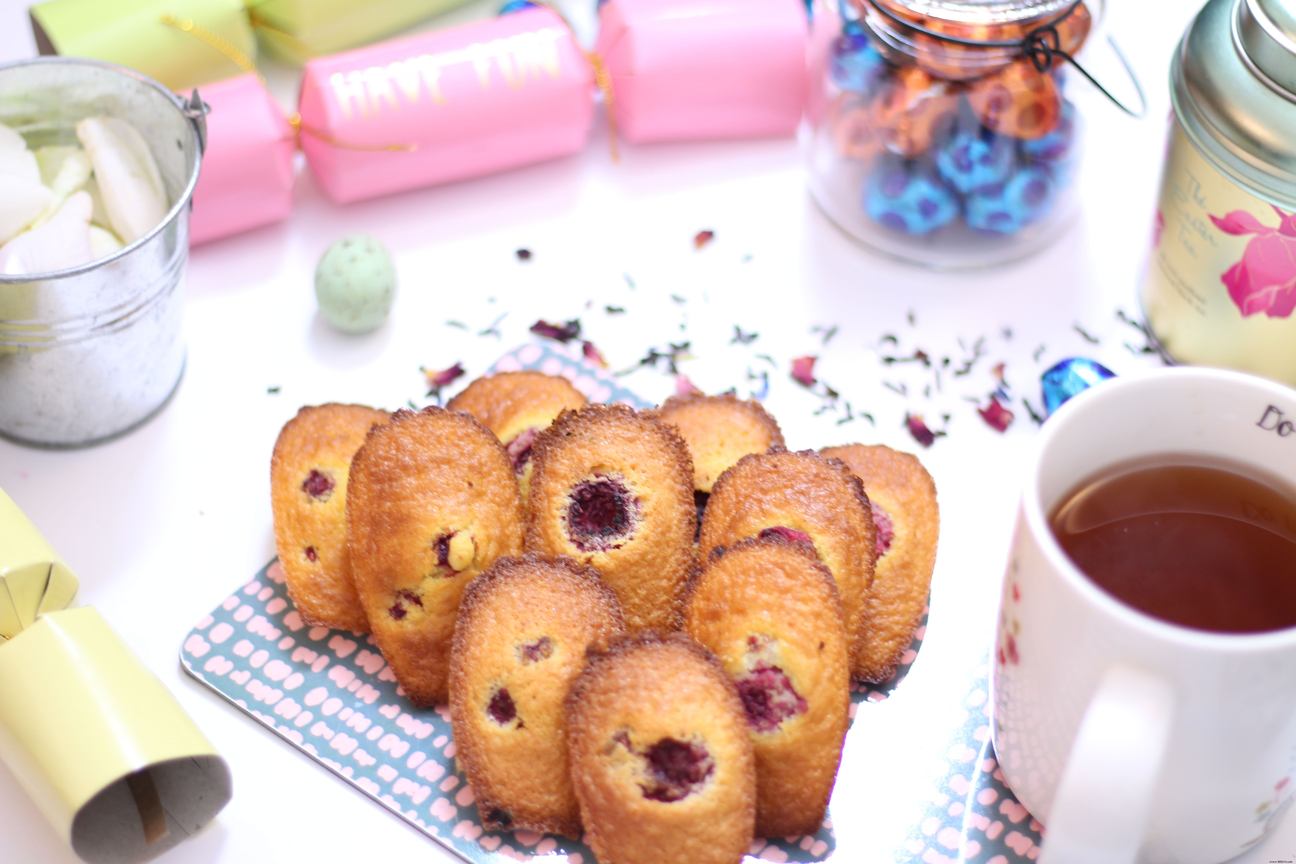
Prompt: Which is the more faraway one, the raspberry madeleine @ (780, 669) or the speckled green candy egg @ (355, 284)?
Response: speckled green candy egg

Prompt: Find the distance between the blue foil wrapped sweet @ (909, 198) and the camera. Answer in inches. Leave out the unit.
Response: 22.1

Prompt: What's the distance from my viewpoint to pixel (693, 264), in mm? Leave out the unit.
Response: 586

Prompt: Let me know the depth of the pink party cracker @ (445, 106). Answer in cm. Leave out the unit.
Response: 57.6

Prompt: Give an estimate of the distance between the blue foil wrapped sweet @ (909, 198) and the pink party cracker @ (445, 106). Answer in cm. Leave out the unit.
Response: 14.9

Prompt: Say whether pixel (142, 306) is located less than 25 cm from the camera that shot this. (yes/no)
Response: no

